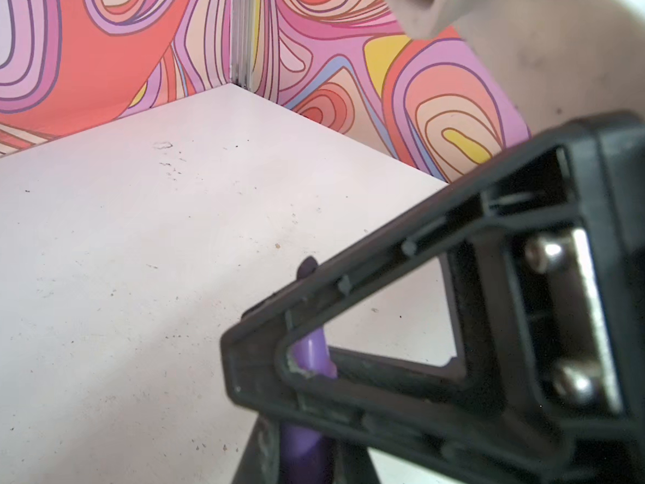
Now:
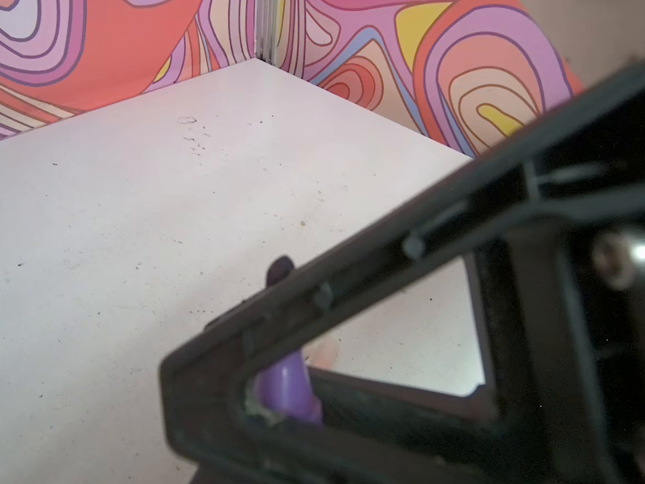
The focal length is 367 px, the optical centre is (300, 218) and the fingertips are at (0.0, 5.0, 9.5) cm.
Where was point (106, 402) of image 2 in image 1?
[80, 433]
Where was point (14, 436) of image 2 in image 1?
out of view
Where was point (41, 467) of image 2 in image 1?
out of view
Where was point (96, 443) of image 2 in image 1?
[69, 474]
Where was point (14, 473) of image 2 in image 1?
out of view
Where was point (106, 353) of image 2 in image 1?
[80, 382]
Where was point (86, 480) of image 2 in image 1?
out of view
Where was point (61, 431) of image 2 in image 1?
[33, 464]
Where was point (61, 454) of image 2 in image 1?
out of view
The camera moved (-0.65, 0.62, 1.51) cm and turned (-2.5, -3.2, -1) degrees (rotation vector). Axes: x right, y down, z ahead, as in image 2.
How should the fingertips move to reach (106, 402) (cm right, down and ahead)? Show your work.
In image 1: (80, 433)
Lens distortion: small
Corrected for the turn = (80, 433) rotated by (2.5, 3.2, 1) degrees = (108, 402)
Disparity in x = 108 - 106 = 2 px, too small to triangulate
Estimated depth ≈ 27.4 cm
Right of the camera ≈ -14.5 cm
Down from the camera ≈ 12.9 cm
From the fingertips = (right, down, depth) - fingertips = (-14.5, 12.9, 27.4) - (0.0, 5.0, 9.5) = (-14.5, 7.9, 17.9) cm
Between the fingers? no
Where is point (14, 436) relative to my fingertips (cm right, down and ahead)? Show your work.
In image 1: out of view, so can't triangulate
Estimated depth ≈ 25.1 cm
Right of the camera ≈ -19.7 cm
Down from the camera ≈ 14.0 cm
From the fingertips = (right, down, depth) - fingertips = (-19.7, 14.0, 25.1) - (0.0, 5.0, 9.5) = (-19.7, 9.0, 15.6) cm
Between the fingers? no
